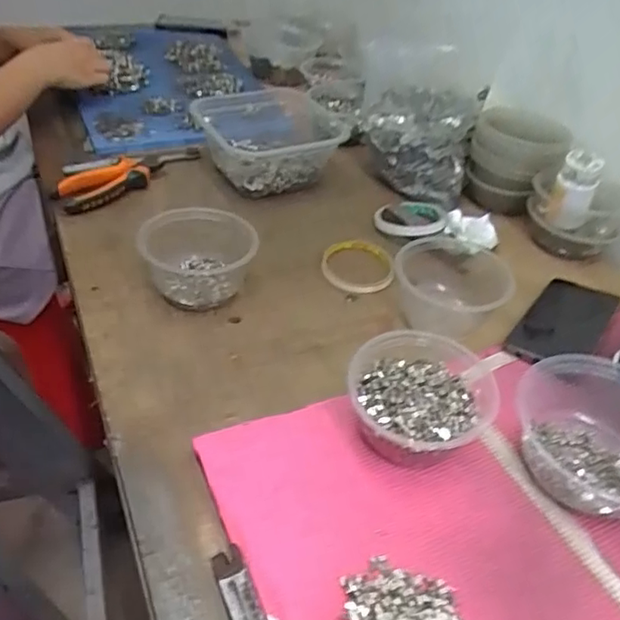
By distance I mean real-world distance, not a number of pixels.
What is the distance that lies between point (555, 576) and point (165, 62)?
100.9 centimetres

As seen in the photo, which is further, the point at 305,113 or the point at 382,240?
the point at 305,113

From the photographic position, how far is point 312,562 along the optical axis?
0.402 metres

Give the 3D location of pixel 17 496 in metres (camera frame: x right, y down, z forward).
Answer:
(-0.508, 0.323, 1.027)

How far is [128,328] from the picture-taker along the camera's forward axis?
1.878 ft

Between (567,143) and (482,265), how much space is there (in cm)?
19.2

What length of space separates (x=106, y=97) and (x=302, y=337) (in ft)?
1.914

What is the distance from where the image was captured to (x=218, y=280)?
603 millimetres

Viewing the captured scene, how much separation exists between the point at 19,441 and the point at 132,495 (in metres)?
0.504

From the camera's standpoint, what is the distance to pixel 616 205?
2.195ft

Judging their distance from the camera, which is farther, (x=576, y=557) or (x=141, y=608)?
(x=141, y=608)

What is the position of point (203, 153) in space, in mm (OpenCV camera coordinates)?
(-144, -212, 803)

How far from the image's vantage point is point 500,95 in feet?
2.646

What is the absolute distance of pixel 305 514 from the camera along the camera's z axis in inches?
16.93

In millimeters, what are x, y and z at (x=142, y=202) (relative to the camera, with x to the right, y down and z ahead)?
(-209, -134, 738)

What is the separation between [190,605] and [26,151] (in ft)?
2.647

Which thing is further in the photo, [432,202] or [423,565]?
[432,202]

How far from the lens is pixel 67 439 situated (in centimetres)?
95.0

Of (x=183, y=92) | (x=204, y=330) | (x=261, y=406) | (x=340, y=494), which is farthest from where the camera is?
(x=183, y=92)

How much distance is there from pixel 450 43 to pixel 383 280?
12.51 inches

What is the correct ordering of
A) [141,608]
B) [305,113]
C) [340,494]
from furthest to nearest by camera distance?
[141,608] > [305,113] > [340,494]

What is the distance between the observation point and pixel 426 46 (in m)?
0.736

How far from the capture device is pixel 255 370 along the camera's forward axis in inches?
21.51
